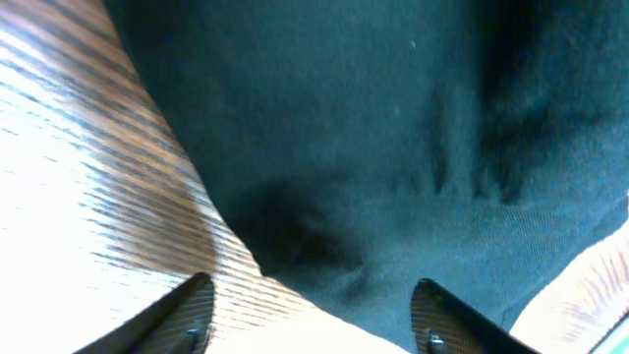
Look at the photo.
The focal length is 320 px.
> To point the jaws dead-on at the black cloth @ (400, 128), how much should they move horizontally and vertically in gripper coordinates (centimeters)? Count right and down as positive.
(2.8, -4.2)
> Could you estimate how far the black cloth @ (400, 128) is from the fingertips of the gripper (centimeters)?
5.7
